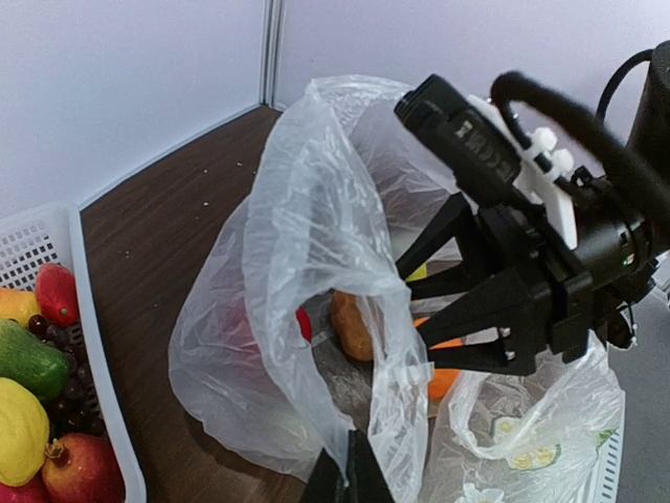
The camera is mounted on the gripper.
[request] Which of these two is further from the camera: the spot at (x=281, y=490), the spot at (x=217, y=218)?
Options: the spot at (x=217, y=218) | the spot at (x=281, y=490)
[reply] the spot at (x=217, y=218)
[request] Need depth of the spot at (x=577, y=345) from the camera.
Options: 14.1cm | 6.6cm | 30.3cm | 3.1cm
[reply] 14.1cm
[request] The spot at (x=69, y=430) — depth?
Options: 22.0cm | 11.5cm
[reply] 22.0cm
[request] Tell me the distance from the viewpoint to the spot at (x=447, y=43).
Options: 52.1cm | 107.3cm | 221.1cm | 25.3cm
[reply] 52.1cm
